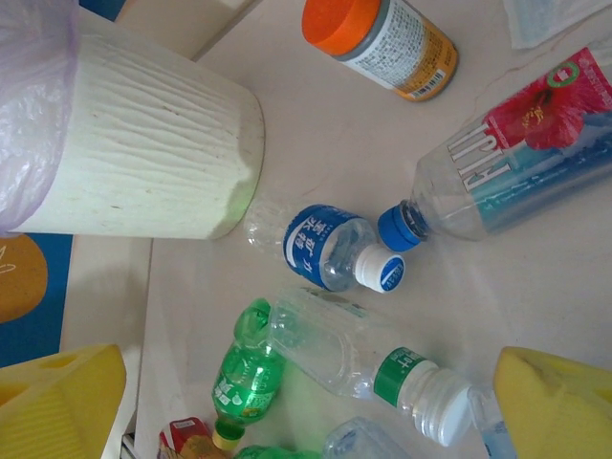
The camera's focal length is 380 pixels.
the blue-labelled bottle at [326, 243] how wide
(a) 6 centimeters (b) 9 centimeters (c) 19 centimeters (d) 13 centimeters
a
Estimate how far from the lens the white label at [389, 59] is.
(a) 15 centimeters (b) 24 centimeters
b
